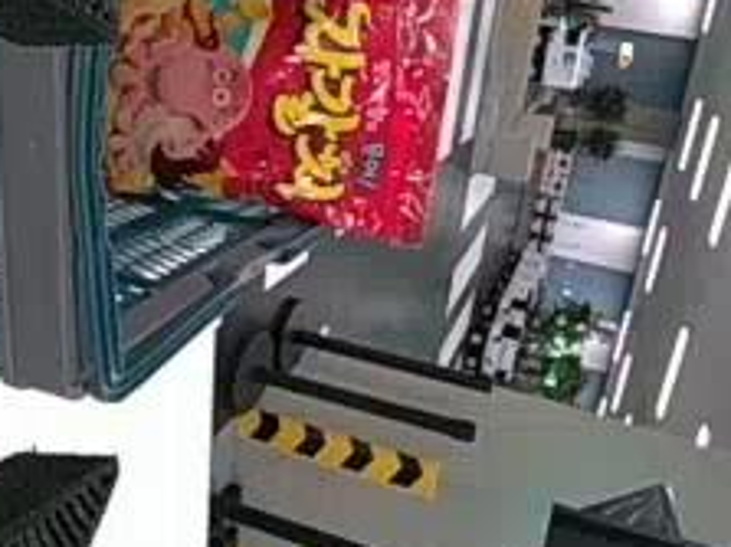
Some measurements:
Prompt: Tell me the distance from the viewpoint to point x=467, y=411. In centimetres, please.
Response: Approx. 302.8 centimetres.

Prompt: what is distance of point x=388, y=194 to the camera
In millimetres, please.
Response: Approx. 467 millimetres.

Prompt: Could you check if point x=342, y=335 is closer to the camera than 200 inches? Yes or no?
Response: Yes.

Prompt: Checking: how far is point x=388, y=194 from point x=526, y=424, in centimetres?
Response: Approx. 269.4 centimetres.

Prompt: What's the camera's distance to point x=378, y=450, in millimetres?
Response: Approx. 2637 millimetres.

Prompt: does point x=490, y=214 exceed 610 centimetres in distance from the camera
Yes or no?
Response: Yes.

